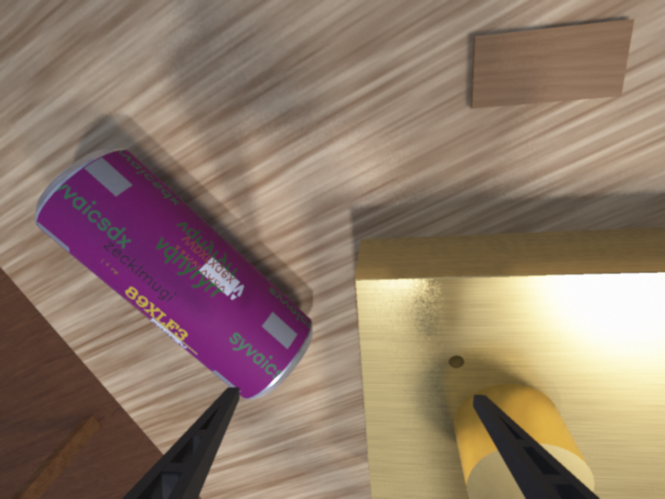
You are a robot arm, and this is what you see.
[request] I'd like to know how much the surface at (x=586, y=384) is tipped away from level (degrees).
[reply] 0
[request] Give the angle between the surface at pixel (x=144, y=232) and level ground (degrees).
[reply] 42
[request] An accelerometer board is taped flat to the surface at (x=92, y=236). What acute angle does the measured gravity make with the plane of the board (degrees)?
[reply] 82
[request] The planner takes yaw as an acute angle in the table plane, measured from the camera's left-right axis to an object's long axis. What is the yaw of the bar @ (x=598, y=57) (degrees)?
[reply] 5
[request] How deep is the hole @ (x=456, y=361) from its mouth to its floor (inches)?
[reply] 0.2
